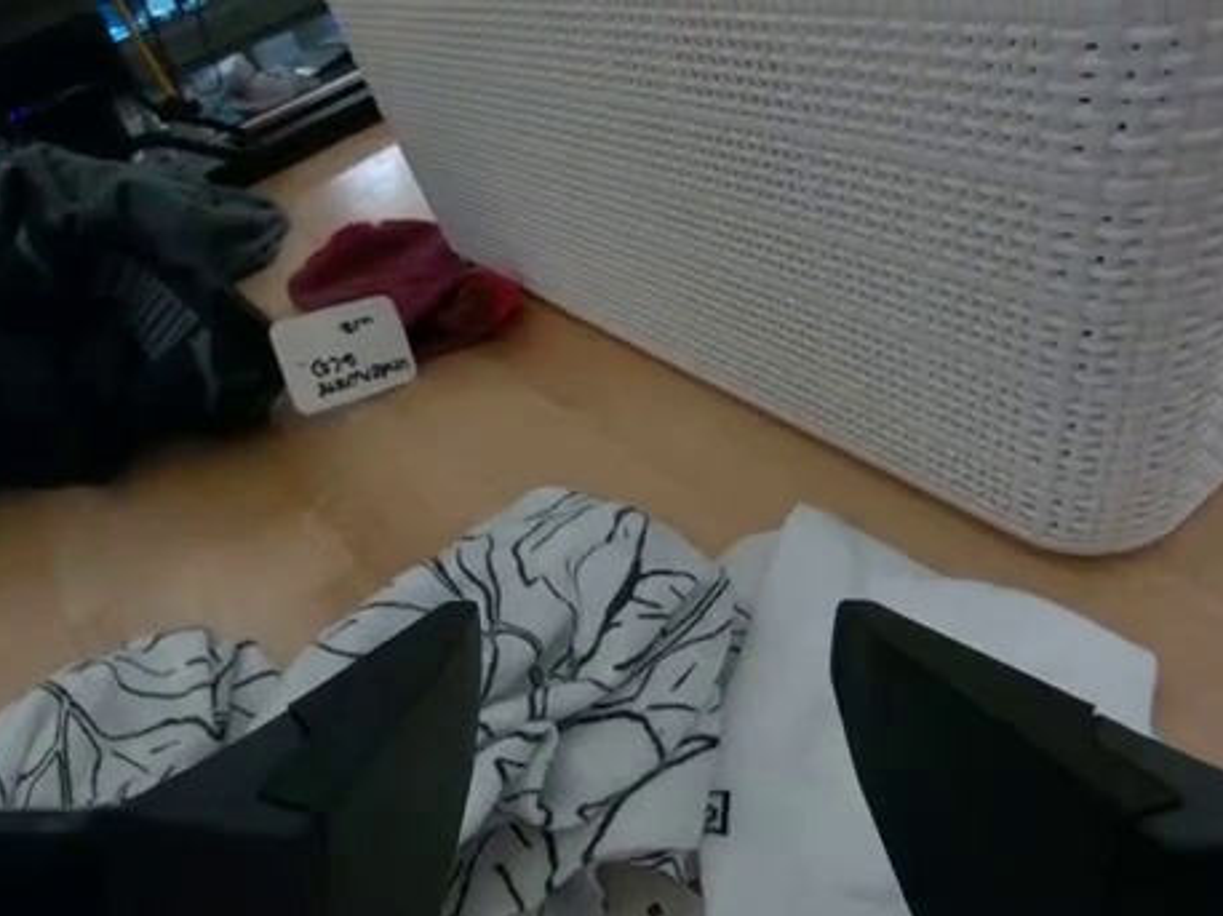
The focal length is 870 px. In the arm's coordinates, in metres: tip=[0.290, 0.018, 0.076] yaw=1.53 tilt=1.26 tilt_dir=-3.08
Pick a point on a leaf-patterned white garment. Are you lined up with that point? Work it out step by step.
Leaf-patterned white garment: at (604, 599)
Spot straight below the gripper: (762, 895)
Offset right in the image ≈ -0.018 m
Offset up in the image ≈ 0.046 m
Image right, in the arm's axes = (cos(yaw), sin(yaw)) = (cos(1.53), sin(1.53)) = (0.041, 0.999)
Image up, in the arm's axes = (-sin(yaw), cos(yaw)) = (-0.999, 0.041)
Move = offset right · image right + offset up · image up = -0.018 · (0.041, 0.999) + 0.046 · (-0.999, 0.041) = (-0.047, -0.016) m
Target = tip + move = (0.290, 0.018) + (-0.047, -0.016) = (0.243, 0.002) m
Distance to move = √((-0.047)² + (-0.016)²) = 0.050 m
Lined up (within 0.02 m)? 0.050 ≥ 0.02, so no
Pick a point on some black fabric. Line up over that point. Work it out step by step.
Black fabric: at (28, 369)
Spot straight below the gripper: (762, 895)
Offset right in the image ≈ -0.264 m
Offset up in the image ≈ 0.238 m
Image right, in the arm's axes = (cos(yaw), sin(yaw)) = (cos(1.53), sin(1.53)) = (0.041, 0.999)
Image up, in the arm's axes = (-sin(yaw), cos(yaw)) = (-0.999, 0.041)
Move = offset right · image right + offset up · image up = -0.264 · (0.041, 0.999) + 0.238 · (-0.999, 0.041) = (-0.249, -0.254) m
Target = tip + move = (0.290, 0.018) + (-0.249, -0.254) = (0.041, -0.236) m
Distance to move = √((-0.249)² + (-0.254)²) = 0.356 m
Lined up before the move (within 0.02 m)? 0.356 ≥ 0.02, so no
